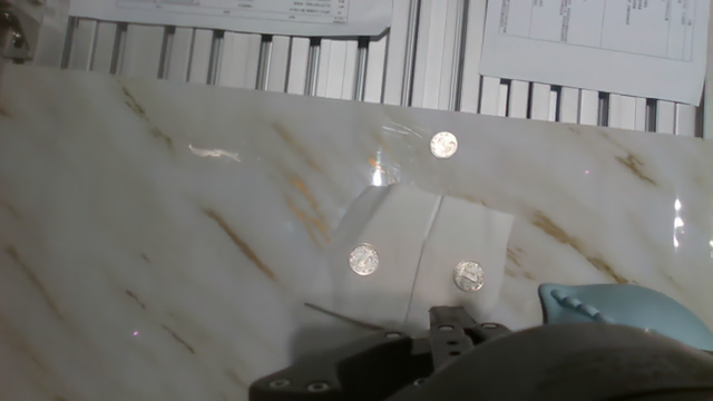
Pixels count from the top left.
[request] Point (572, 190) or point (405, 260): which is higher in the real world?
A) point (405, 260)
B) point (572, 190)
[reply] A)
